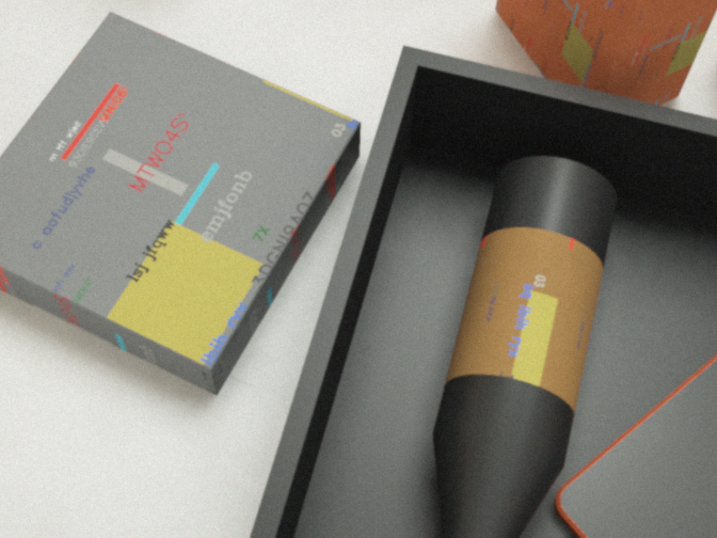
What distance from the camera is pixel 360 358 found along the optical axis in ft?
1.929

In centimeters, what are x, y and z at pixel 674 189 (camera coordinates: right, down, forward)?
(16.1, -4.0, 61.1)

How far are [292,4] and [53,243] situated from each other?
0.670 ft

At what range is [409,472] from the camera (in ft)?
1.847

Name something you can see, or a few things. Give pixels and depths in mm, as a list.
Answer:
- phone (715, 448): 562 mm
- box (157, 200): 589 mm

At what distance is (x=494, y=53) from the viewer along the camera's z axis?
0.673 meters

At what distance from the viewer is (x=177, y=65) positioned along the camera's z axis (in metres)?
0.623

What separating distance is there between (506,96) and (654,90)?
104 mm

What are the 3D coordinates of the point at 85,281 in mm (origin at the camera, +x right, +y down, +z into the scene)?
(-127, 6, 569)

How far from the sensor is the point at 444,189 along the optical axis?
630 millimetres

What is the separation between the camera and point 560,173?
566mm

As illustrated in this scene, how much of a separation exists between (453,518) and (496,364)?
0.068 meters

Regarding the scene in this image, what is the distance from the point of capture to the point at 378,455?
0.567 m

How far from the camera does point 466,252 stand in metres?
0.614

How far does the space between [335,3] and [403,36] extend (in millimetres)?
44
